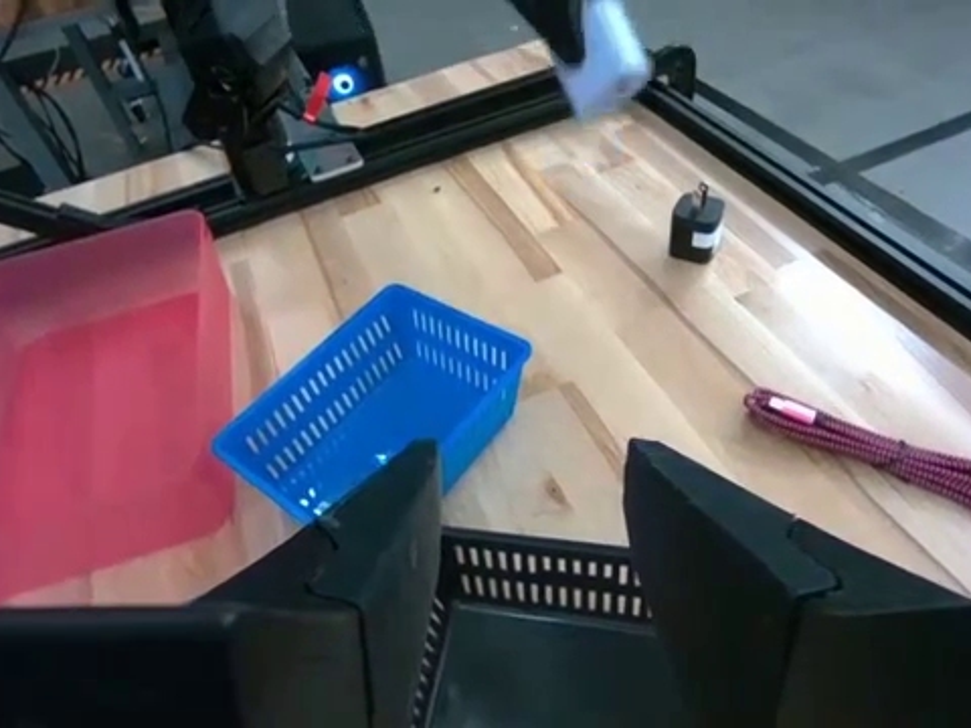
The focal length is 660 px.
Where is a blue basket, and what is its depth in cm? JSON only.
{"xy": [411, 377], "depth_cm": 44.0}
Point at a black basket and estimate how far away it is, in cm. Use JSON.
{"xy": [547, 658], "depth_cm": 30.8}
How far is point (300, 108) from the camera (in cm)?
57.8
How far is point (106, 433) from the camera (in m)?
0.45
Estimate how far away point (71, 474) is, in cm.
42.7
